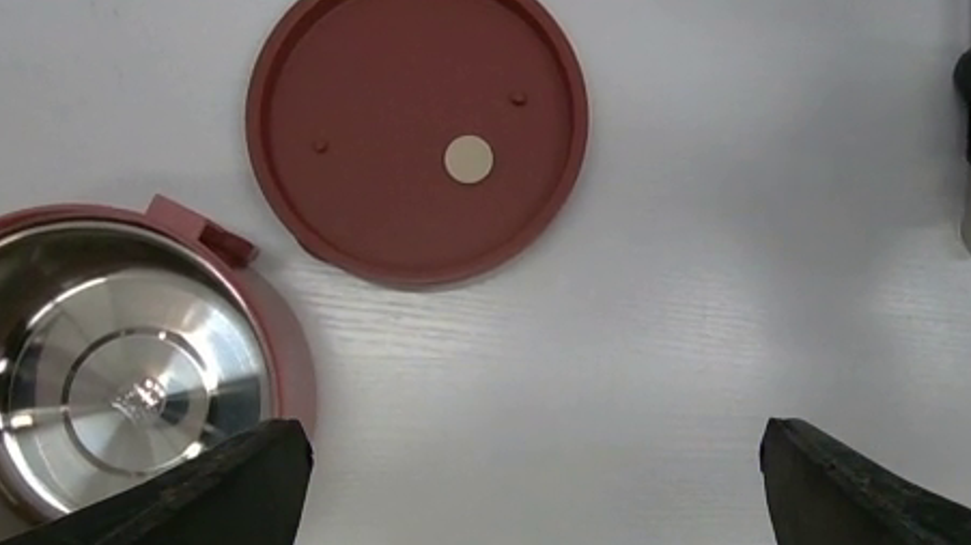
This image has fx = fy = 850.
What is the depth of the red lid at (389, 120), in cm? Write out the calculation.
Real size ≈ 14.3 cm
Opposite edges: (248, 120), (586, 120)
Size in pixels = 586 - 248 = 338 px
Depth = focal length * real size / size in pixels = 850 * 14.3 / 338 = 36.0 cm
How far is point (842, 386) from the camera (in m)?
0.387
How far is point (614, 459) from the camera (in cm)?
37.6
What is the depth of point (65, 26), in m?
0.358
